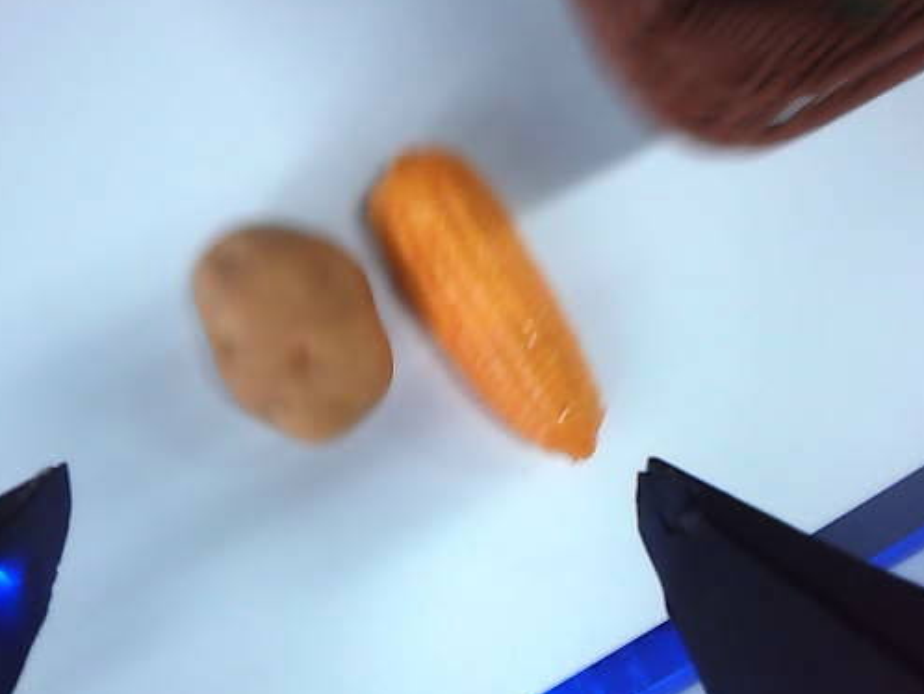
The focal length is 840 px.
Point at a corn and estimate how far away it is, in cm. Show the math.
Position in the image: (464, 271)
Endpoints: (436, 339), (542, 279)
Apparent size = √((542 − 436)² + (339 − 279)²) = 122 px
True size ≈ 4.5 cm
Distance = focal length × true size ÷ apparent size = 840 × 4.5 ÷ 122 = 31.0 cm
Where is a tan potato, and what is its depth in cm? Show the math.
Position in the image: (288, 308)
Endpoints: (216, 357), (374, 304)
Apparent size = √((374 − 216)² + (357 − 304)²) = 167 px
True size ≈ 5.9 cm
Distance = focal length × true size ÷ apparent size = 840 × 5.9 ÷ 167 = 29.7 cm
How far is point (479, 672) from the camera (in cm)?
32.8
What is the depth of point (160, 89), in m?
0.38
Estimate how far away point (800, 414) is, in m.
0.35
